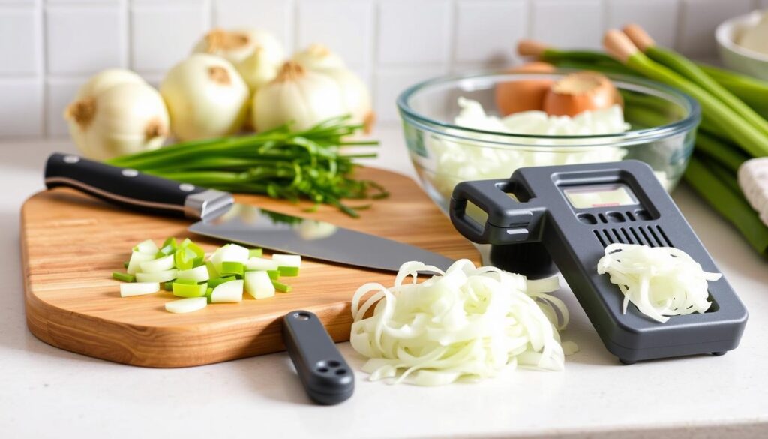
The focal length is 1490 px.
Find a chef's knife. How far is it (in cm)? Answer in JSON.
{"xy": [232, 214], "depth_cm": 118.0}
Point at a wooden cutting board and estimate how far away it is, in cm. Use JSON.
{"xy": [214, 331], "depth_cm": 99.6}
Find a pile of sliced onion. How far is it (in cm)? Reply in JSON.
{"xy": [457, 325], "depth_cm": 97.6}
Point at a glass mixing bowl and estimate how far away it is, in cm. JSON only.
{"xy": [514, 151], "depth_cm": 116.7}
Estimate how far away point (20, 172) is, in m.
1.371
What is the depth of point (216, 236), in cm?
114.6
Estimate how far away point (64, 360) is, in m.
1.005
